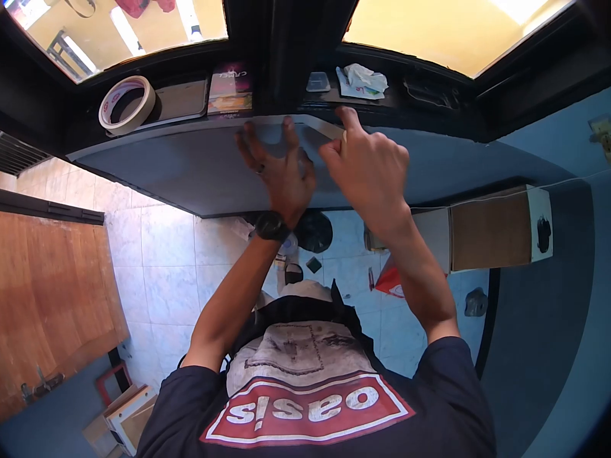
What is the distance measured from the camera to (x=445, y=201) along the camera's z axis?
0.993m

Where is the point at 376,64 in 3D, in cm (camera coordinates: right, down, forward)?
(11.8, -26.0, 29.7)

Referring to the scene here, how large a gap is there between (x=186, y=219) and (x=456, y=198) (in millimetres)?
1519

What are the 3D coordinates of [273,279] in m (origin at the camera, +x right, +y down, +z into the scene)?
(-0.187, 0.304, 1.382)

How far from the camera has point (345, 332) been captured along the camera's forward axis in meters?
0.380

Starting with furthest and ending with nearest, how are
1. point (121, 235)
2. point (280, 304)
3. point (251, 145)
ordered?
1. point (121, 235)
2. point (280, 304)
3. point (251, 145)

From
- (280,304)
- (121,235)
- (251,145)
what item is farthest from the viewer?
(121,235)

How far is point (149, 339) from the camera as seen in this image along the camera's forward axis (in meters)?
1.238

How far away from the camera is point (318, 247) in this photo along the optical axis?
138.1cm

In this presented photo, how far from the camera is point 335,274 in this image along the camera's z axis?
1.429 metres

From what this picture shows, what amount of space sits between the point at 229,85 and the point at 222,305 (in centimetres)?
31.8

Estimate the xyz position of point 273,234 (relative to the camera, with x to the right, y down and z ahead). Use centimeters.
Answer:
(-5.3, 0.9, 38.3)

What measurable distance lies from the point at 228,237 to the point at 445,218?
124.7 cm

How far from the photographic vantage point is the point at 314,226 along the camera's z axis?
1.332m

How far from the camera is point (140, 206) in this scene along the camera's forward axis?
128.7cm

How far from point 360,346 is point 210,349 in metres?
0.230

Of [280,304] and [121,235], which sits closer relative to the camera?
[280,304]

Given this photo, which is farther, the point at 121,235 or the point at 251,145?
the point at 121,235

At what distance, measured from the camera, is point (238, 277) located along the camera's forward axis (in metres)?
0.368

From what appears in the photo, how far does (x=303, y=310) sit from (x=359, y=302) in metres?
1.053

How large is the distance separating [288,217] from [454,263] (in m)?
1.022

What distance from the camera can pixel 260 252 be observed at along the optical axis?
15.22 inches
